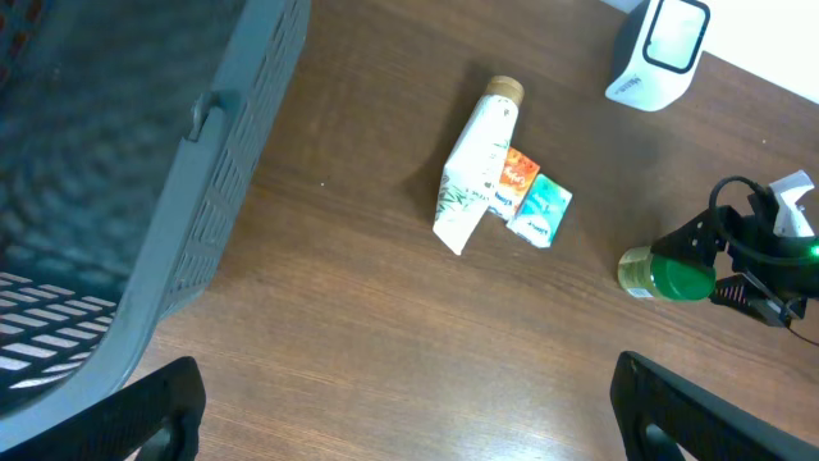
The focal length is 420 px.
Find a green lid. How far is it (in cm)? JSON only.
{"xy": [683, 282], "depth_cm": 43.6}
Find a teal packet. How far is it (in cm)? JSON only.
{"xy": [535, 222], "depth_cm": 48.8}
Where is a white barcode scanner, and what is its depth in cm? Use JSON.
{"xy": [658, 44], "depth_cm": 51.1}
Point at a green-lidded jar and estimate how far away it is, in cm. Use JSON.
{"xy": [655, 277], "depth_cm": 45.9}
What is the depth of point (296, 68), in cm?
48.3
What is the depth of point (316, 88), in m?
0.485
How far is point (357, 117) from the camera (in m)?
0.490
